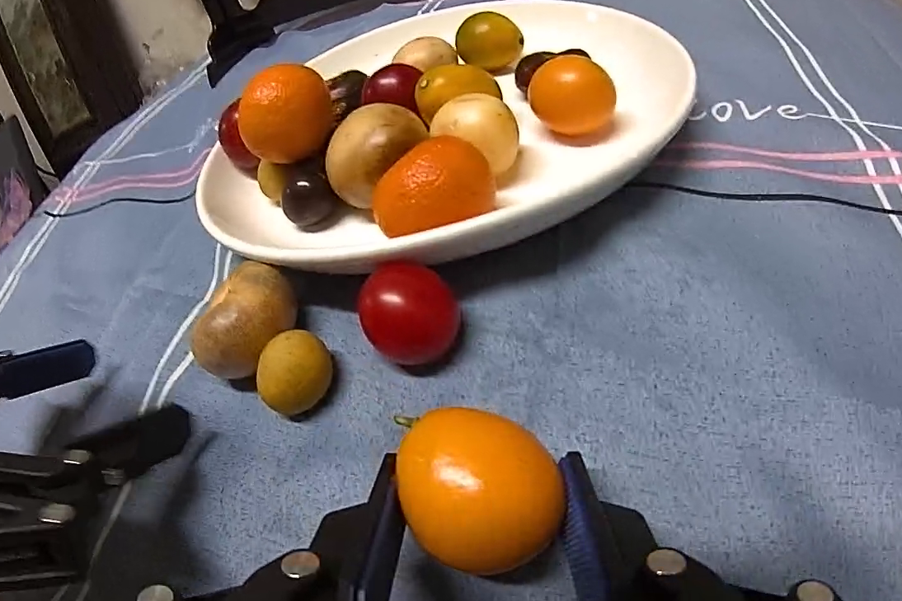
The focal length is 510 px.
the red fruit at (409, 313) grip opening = 1.4 inches
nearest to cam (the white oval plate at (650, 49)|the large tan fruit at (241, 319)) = the large tan fruit
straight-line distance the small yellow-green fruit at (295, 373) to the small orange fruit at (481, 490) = 3.2 inches
